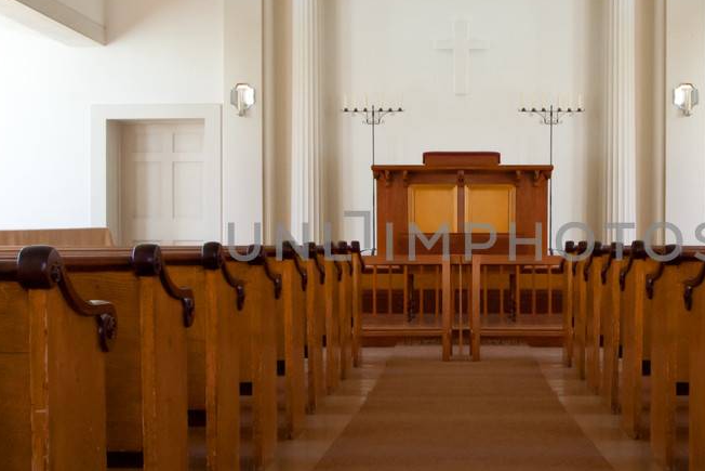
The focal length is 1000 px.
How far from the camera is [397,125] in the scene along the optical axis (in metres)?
10.1

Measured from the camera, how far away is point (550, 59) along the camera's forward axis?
32.4 feet

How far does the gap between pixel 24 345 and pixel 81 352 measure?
11 centimetres

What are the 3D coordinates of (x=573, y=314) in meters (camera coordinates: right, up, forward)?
(1.48, -0.53, 6.51)

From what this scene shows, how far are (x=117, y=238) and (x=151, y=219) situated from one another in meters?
0.40

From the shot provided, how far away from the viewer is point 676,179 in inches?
357

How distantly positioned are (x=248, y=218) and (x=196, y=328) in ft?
20.5

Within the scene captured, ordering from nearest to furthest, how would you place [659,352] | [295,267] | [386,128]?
[659,352] < [295,267] < [386,128]

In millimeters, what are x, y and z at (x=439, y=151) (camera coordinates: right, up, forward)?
(878, 831, 9827)

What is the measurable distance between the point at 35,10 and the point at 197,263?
6.17 m

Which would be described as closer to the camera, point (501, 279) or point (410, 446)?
point (410, 446)

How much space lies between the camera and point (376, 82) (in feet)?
33.3

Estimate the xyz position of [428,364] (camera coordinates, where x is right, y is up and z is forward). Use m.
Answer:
(0.51, -0.85, 6.56)

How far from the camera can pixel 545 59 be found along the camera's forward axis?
32.4 ft

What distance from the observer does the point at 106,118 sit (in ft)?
33.2

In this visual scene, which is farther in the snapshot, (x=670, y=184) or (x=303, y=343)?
(x=670, y=184)

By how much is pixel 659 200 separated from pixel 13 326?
315 inches

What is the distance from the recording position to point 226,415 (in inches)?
127

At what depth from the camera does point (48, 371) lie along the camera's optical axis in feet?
6.32

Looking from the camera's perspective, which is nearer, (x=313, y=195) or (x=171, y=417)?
(x=171, y=417)

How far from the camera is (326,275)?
17.9 ft

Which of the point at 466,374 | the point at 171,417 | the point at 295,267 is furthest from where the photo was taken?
the point at 466,374

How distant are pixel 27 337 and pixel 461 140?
8.22m
